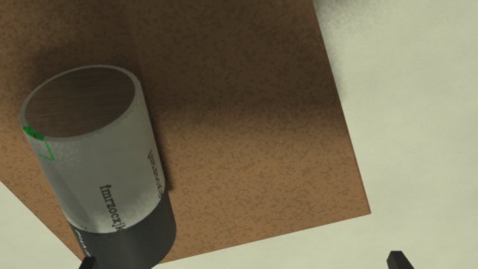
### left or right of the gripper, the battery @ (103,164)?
Left.

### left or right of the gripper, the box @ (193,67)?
Left.

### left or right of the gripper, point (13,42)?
Left.

